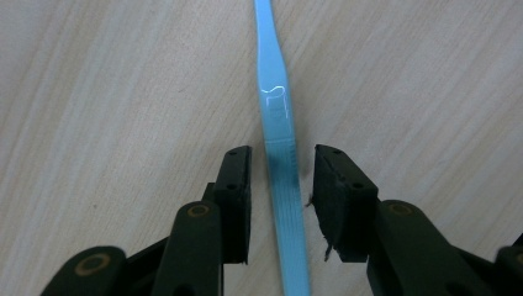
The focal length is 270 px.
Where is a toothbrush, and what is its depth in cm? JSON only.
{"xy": [273, 84], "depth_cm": 10.5}
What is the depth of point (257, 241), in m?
0.126
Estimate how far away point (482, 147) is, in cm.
11.8
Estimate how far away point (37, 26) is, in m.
0.102
